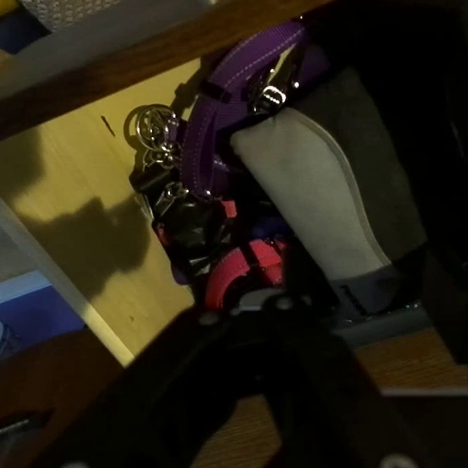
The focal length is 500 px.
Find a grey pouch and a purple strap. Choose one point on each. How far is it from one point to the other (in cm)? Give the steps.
Grey pouch: at (317, 156), depth ≈ 34.9 cm
Purple strap: at (254, 54), depth ≈ 34.4 cm
Gap in the image plane ≈ 8.3 cm
Depth gap = 34.9 - 34.4 = 0.5 cm
Distance = sqrt(gap in the image plane^2 + depth gap^2) = sqrt(8.3^2 + 0.5^2) = 8.3 cm
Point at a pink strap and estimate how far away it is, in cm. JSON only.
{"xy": [232, 267], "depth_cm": 41.9}
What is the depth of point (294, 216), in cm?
37.3
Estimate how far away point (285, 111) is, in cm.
34.9
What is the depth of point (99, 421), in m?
0.09
